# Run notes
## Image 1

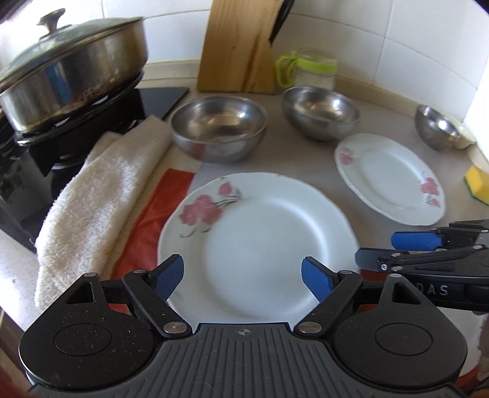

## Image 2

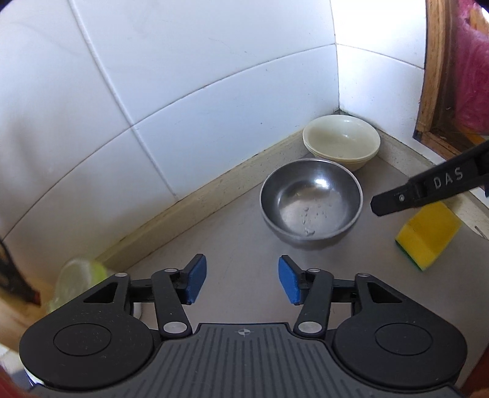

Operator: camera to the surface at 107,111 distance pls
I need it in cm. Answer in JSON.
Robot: {"estimate_cm": 20.0}
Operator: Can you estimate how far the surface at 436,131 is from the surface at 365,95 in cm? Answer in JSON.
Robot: {"estimate_cm": 12.1}
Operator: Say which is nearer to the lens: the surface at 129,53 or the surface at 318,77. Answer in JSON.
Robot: {"estimate": "surface at 129,53"}
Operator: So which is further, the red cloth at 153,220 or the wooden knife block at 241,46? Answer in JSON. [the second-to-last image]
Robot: {"estimate": "wooden knife block"}
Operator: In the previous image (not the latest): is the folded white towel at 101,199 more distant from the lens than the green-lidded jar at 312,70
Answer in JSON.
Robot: {"estimate": false}
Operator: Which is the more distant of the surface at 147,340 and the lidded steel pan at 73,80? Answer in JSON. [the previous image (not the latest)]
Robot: {"estimate": "lidded steel pan at 73,80"}
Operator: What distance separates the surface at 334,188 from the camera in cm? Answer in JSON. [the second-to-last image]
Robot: {"estimate_cm": 25.0}
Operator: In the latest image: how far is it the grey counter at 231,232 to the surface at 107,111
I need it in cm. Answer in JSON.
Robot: {"estimate_cm": 20.8}
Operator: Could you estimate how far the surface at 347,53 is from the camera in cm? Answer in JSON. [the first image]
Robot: {"estimate_cm": 36.1}
